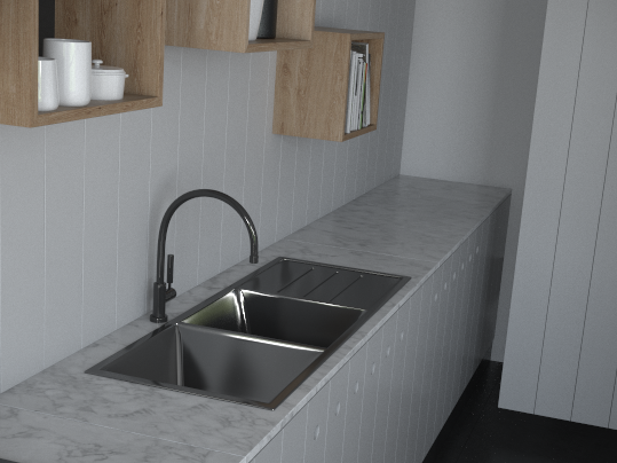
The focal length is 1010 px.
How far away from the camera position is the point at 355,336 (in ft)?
8.58

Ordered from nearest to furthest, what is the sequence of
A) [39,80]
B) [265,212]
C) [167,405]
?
[39,80] → [167,405] → [265,212]

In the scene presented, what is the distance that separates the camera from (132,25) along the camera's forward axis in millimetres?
2059

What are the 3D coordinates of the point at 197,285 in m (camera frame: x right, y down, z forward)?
(-0.32, 0.16, 2.97)

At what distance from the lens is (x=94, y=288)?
2.42m

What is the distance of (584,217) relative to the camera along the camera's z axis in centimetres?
395

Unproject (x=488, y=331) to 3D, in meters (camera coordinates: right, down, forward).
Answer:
(0.87, 0.48, 4.82)

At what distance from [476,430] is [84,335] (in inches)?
90.5

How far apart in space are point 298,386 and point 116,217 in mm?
622

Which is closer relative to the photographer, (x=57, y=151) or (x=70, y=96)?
(x=70, y=96)

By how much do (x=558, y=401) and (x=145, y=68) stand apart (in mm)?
2680

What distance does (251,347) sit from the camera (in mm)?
2547

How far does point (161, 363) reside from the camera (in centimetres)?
253

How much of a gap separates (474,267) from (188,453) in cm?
243

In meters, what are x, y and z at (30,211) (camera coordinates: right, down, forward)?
(-0.58, -0.04, 2.13)

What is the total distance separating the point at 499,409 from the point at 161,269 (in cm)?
235

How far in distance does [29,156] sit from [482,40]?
3.14 meters

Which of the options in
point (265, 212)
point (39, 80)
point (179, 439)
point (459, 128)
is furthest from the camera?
point (459, 128)

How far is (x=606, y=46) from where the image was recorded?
3798 mm

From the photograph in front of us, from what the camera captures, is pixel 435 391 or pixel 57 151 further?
pixel 435 391

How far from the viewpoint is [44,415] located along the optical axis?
80.1 inches

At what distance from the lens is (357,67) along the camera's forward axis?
11.1 feet

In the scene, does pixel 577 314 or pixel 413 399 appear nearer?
pixel 413 399
